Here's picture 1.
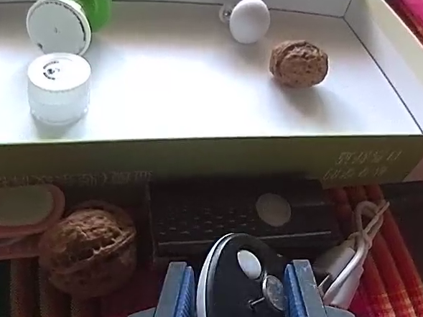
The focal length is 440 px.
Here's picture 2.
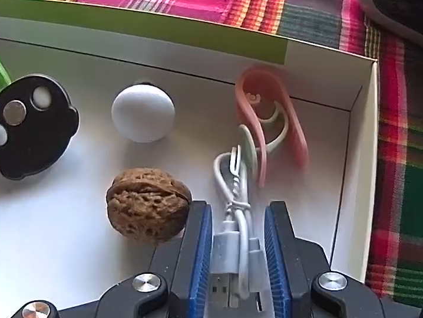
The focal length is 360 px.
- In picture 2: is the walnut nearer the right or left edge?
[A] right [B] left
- [B]
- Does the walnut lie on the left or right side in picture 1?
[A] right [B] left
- [A]
